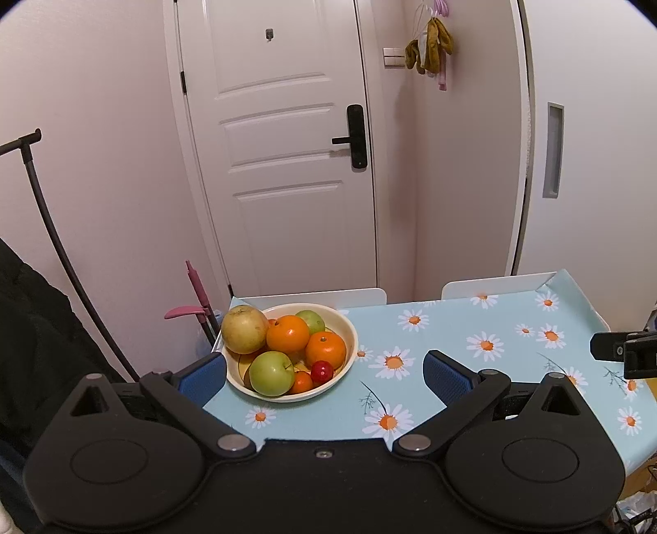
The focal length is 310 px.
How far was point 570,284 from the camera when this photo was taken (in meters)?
0.448

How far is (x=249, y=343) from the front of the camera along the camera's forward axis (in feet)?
1.327

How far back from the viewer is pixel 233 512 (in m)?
0.041

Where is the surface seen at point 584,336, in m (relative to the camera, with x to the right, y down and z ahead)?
(0.455, 0.091, 0.389)

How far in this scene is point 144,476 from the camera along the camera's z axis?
0.043 m

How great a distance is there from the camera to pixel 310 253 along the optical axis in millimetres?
1451

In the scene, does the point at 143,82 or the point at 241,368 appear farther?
the point at 143,82

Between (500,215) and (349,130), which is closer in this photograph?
(500,215)

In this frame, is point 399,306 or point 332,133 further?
point 332,133

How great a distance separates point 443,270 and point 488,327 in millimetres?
615

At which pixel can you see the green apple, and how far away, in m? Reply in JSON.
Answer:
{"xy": [271, 373], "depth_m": 0.337}

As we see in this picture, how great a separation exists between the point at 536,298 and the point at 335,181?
38.39 inches

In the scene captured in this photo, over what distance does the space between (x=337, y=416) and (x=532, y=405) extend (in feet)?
1.059

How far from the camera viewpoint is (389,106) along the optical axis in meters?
1.084

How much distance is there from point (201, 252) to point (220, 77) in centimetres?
81.4

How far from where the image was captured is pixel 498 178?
1.817 feet

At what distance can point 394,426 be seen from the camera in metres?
0.336

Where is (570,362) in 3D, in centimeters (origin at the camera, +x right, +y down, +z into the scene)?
(38.8, 12.2, 35.6)
